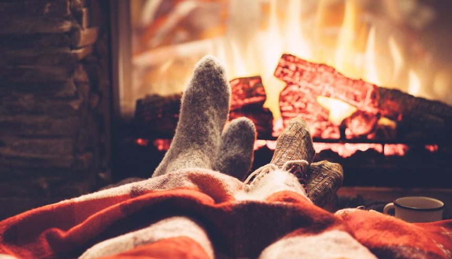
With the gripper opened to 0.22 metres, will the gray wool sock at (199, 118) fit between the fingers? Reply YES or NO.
YES
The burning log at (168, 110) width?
0.11 metres
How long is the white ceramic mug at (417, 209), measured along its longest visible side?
0.11 metres
